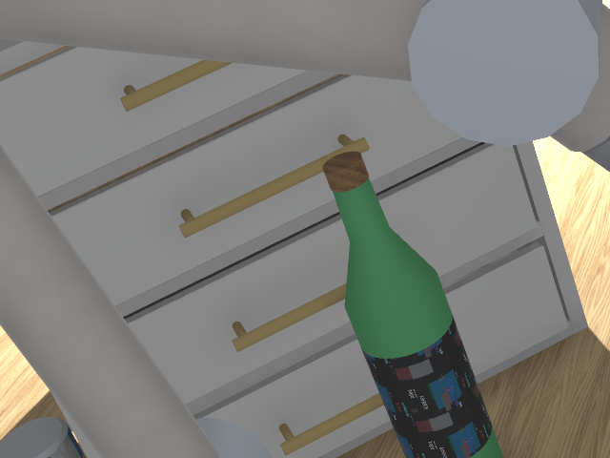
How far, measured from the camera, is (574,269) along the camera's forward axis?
118.2 cm

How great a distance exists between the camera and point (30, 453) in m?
1.028

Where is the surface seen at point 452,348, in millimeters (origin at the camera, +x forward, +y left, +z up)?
(893, -113, -92)

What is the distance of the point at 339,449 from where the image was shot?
41.36 inches

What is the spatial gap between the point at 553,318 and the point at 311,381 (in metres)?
0.233

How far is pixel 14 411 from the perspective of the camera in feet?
4.399

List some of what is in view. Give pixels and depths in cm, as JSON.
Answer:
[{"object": "bottle", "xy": [407, 329], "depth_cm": 86.8}]

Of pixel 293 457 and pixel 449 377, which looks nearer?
pixel 449 377

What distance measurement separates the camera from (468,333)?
3.401ft

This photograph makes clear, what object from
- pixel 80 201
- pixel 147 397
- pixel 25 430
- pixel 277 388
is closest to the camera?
pixel 147 397

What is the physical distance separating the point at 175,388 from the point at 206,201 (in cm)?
16.3

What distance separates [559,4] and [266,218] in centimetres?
43.1

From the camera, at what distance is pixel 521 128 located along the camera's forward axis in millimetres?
587

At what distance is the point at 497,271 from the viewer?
3.360 feet

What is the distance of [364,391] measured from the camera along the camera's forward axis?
3.359ft

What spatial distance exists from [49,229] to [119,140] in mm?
118

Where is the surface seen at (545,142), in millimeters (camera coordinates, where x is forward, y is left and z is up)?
(1456, -301, 108)

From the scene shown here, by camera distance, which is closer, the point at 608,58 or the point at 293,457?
the point at 608,58
